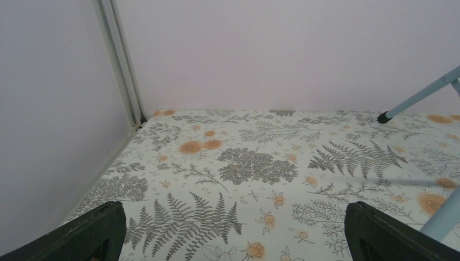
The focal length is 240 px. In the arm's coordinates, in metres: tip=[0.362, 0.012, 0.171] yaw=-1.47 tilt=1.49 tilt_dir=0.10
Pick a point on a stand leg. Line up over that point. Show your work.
Stand leg: at (445, 219)
Where the gripper would land: below the picture
Error right in the picture ≈ 0.152 m
Error up in the picture ≈ 0.052 m
Picture right, in the arm's axes = (cos(yaw), sin(yaw)) = (cos(-1.47), sin(-1.47)) = (0.101, -0.995)
Picture up, in the arm's axes = (-sin(yaw), cos(yaw)) = (0.995, 0.101)
Move = error right × picture right + error up × picture up = 0.152 × (0.101, -0.995) + 0.052 × (0.995, 0.101) = (0.067, -0.146) m
New position = tip + move = (0.362, 0.012) + (0.067, -0.146) = (0.429, -0.134) m
Distance to move = √(0.067² + (-0.146)²) = 0.161 m
Lined up already (within 0.02 m)? 0.161 ≥ 0.02, so no
